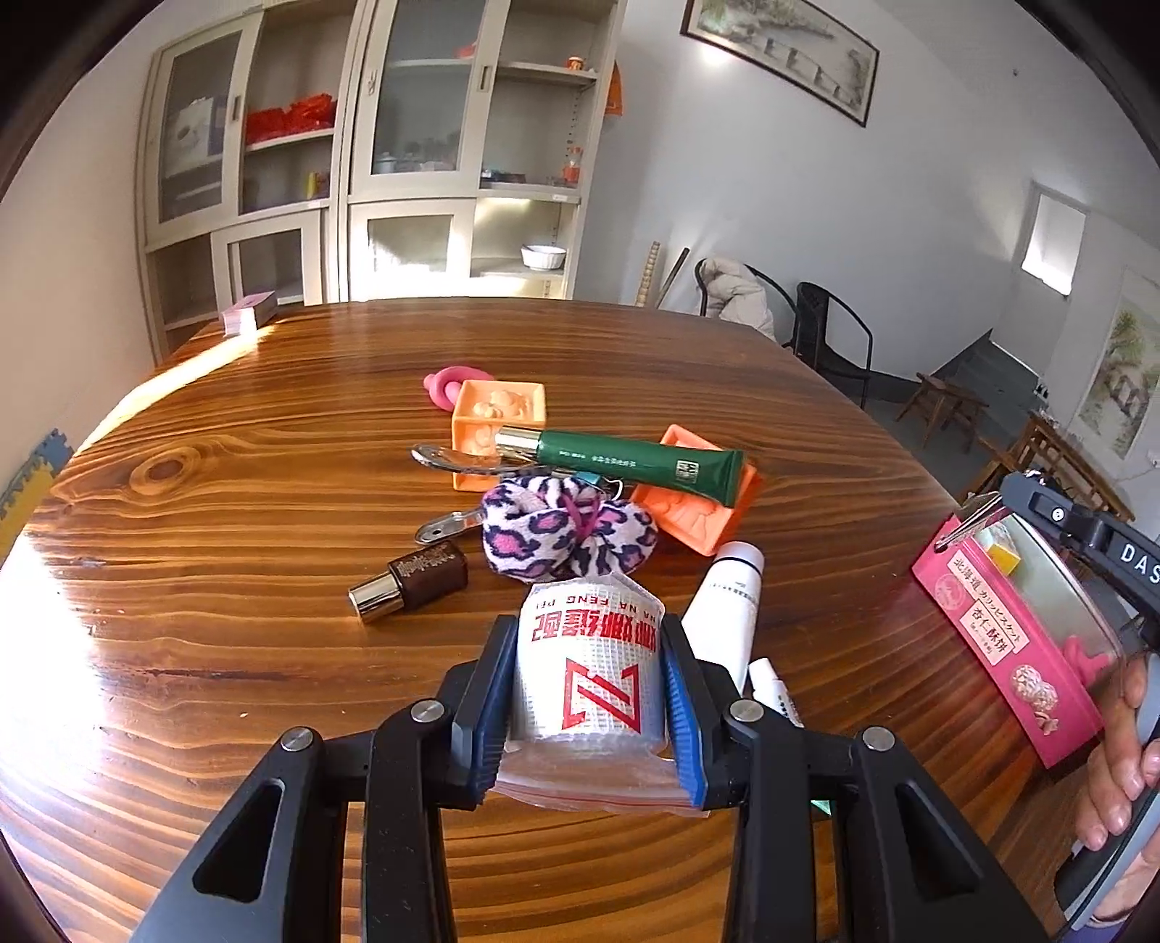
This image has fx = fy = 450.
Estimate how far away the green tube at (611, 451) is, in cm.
22.7
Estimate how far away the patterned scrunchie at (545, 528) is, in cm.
22.1
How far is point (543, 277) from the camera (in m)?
1.463
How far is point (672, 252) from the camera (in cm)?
178.6
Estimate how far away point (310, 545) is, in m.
0.216
